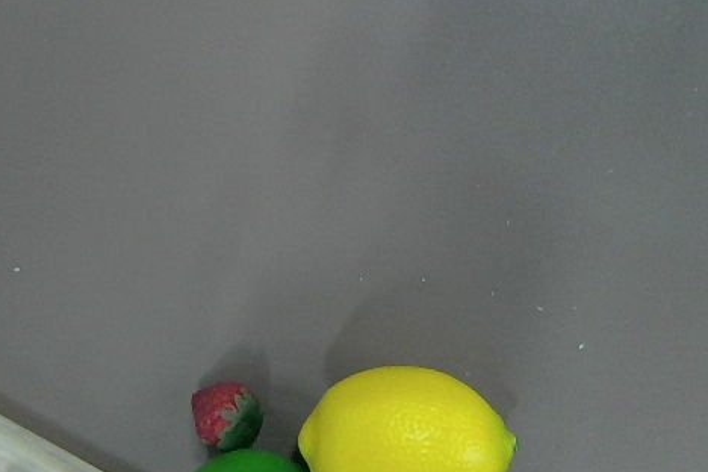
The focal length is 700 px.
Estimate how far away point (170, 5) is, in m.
0.386
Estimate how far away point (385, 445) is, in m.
0.283
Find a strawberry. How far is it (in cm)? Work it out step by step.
Location: (226, 409)
Edge pixels: (221, 384), (235, 449)
Span in pixels = √((235 − 221)² + (449 − 384)²) = 66 px
Real span ≈ 3.0 cm
Distance = focal length × real span ÷ span in pixels = 700 × 3.0 ÷ 66 = 31.8 cm
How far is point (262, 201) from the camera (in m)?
0.364
